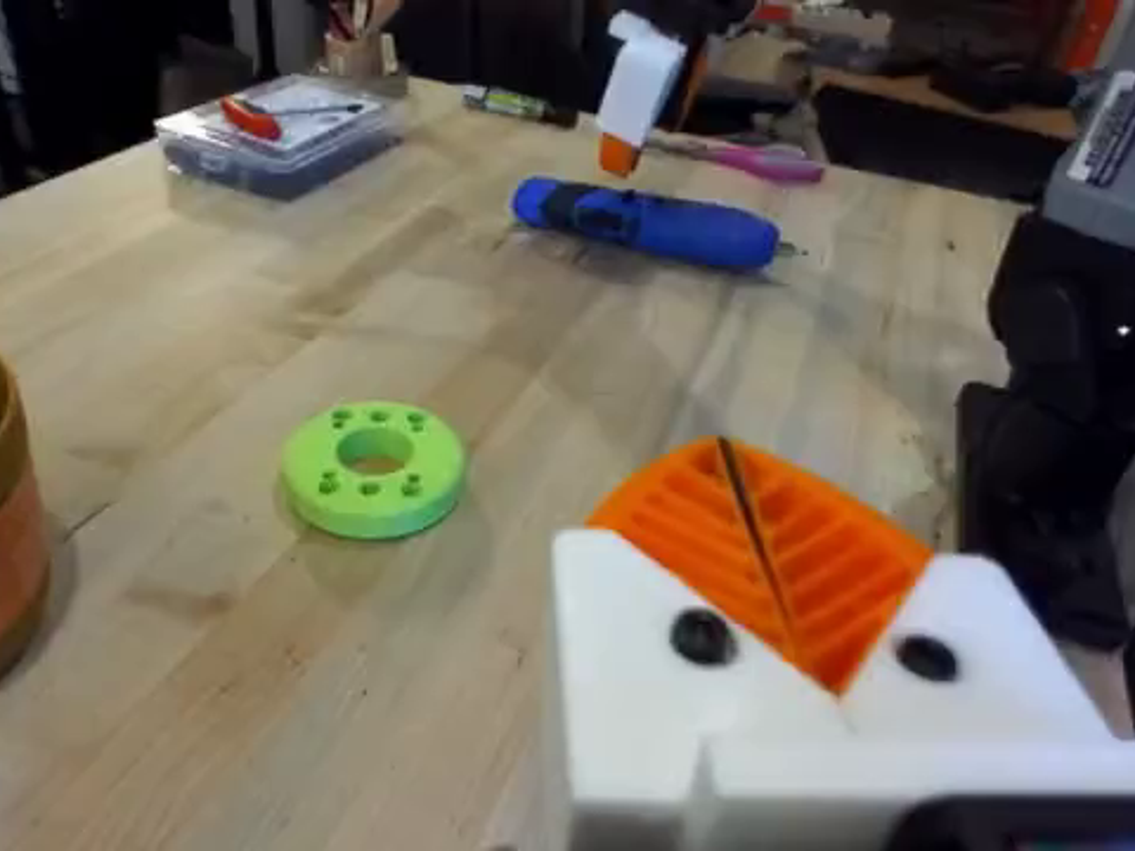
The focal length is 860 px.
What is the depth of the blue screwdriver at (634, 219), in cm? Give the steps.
Actual size ≈ 23.8 cm
Edge pixels: (513, 195), (798, 252)
Size in the image = √((798 - 513)² + (252 - 195)²) = 291 px
Distance from the camera = focal length × actual size / size in the image = 860 × 23.8 / 291 = 70.3 cm
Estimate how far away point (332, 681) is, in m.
0.338
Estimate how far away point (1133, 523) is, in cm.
46.7
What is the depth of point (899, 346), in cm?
59.3
